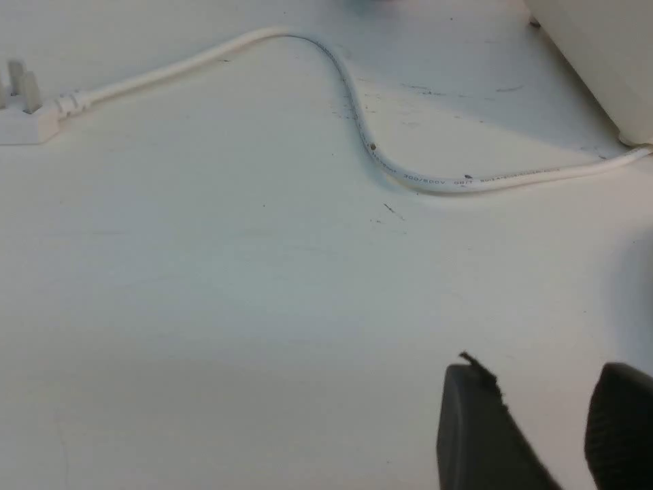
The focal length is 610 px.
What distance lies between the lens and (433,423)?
0.738ft

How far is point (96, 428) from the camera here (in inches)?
7.51

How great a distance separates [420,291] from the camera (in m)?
0.274

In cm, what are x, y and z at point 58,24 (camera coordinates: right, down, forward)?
(-15.1, -12.5, 34.6)

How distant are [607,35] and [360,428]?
0.324m

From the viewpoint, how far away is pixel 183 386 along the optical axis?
0.209m

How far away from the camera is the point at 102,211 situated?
256mm

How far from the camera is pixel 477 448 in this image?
0.089 metres

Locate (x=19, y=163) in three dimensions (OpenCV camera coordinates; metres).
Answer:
(-0.132, -0.035, 0.262)

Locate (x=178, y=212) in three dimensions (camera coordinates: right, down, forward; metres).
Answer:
(-0.065, -0.014, 0.267)

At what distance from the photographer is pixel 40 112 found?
0.276 metres

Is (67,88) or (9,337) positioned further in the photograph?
(67,88)

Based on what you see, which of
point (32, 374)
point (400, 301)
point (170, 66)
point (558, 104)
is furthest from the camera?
point (558, 104)

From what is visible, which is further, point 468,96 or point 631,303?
point 468,96

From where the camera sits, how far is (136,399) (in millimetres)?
201

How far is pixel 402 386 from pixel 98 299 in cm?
11.9

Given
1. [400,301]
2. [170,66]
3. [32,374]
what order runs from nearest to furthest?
[32,374]
[400,301]
[170,66]

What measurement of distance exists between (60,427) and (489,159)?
0.271m

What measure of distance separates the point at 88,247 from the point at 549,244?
0.224m

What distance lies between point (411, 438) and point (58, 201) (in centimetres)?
17.0

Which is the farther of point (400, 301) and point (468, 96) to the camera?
point (468, 96)

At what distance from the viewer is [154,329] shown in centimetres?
22.2

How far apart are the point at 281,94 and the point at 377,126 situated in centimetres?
5.9
